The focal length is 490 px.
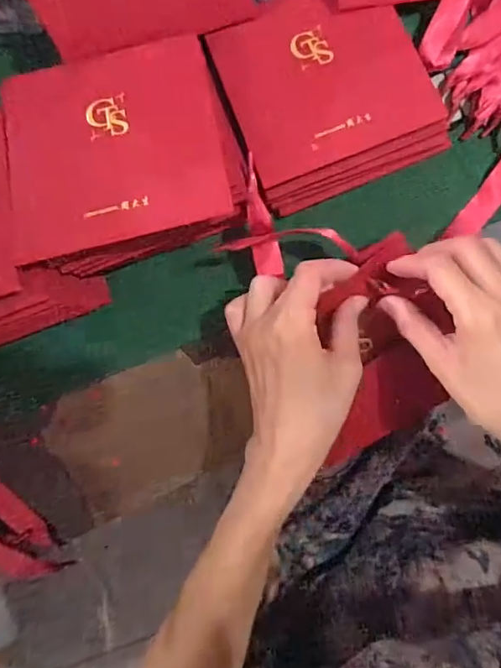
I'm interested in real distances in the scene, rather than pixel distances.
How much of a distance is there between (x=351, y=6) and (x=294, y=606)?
0.49 metres

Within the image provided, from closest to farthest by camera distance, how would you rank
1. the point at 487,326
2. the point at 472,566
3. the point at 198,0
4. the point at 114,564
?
the point at 487,326 < the point at 198,0 < the point at 472,566 < the point at 114,564

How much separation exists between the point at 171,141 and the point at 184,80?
48 mm

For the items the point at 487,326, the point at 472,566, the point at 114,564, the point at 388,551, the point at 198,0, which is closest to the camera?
the point at 487,326

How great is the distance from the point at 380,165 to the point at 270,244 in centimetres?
9.9

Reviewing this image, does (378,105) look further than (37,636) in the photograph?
No

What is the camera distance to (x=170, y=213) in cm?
31.3

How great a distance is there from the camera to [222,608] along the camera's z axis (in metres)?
0.35

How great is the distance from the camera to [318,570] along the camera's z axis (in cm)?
47.4

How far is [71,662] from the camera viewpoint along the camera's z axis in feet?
3.47

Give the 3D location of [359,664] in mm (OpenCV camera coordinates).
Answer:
(74, 202, 345)

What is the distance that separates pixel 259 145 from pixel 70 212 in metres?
0.13

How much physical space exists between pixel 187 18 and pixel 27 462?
0.37 metres

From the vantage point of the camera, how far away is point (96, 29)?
32.2cm

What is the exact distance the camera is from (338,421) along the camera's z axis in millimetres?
305

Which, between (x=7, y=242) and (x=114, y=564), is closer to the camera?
(x=7, y=242)

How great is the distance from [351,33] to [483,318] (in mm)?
228

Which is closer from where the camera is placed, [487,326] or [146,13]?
[487,326]

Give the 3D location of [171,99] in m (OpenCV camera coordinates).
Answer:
(-0.052, -0.163, 0.323)

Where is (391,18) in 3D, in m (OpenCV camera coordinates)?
(0.104, -0.234, 0.317)

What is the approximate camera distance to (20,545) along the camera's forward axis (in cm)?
45.9

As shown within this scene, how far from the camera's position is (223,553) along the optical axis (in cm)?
34.4

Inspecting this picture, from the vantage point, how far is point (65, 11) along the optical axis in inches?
12.30
